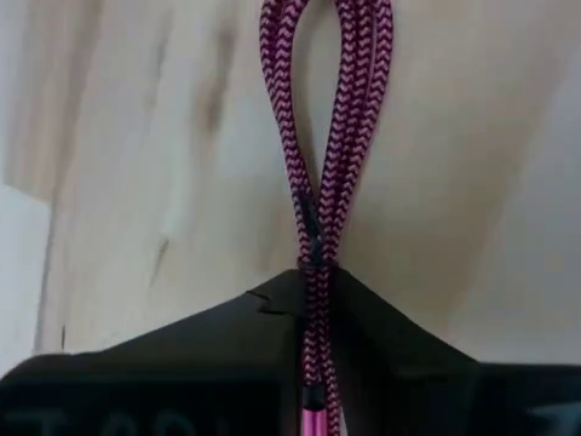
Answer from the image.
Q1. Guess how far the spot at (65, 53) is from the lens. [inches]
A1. 4.4 in or so.

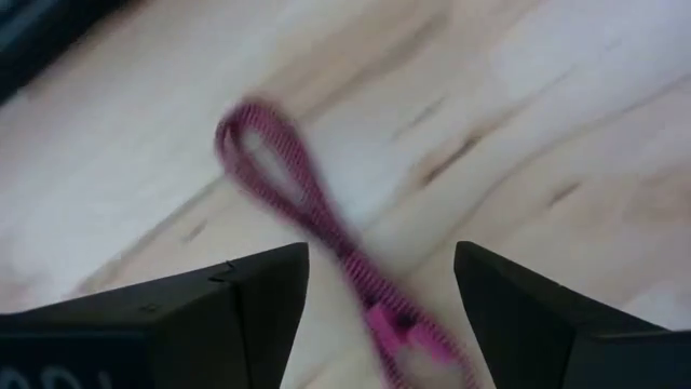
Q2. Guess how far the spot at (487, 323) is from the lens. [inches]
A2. 3.4 in or so.

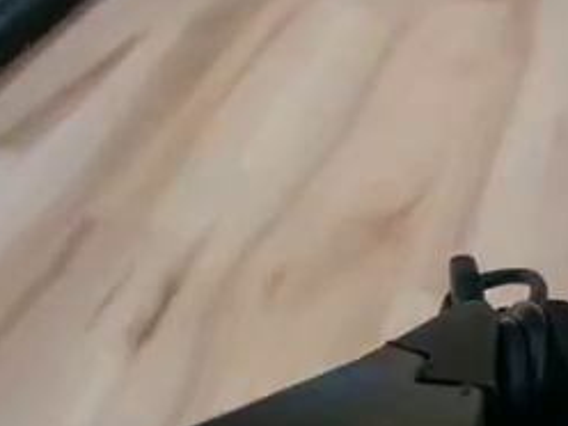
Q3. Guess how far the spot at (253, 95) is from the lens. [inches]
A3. 14.7 in or so.

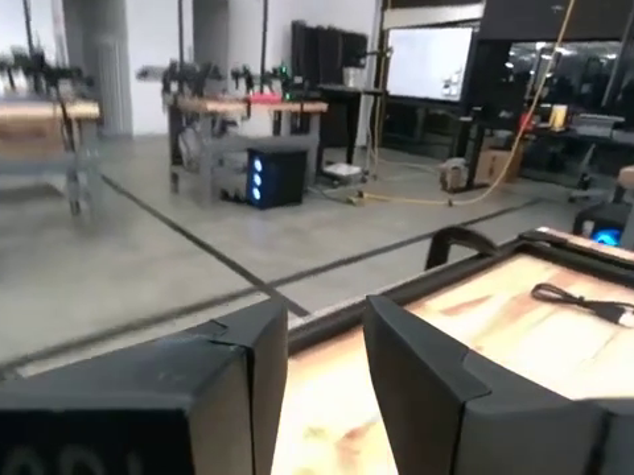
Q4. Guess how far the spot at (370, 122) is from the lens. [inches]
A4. 215.5 in or so.

